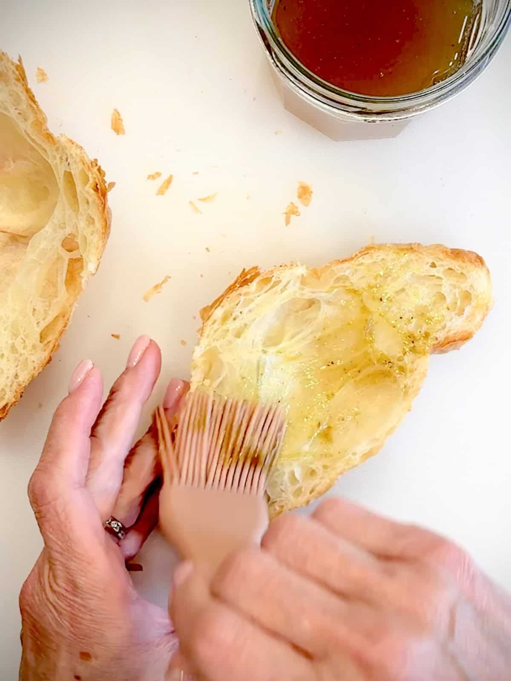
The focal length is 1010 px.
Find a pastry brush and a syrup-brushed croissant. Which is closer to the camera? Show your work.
Pastry brush: pixel (216, 475), depth: about 34.0 cm
Syrup-brushed croissant: pixel (339, 350), depth: about 37.8 cm
Compare the depths: 34.0 < 37.8
Closer to the camera: pastry brush
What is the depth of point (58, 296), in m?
0.376
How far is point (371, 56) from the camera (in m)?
0.365
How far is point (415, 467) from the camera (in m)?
0.395
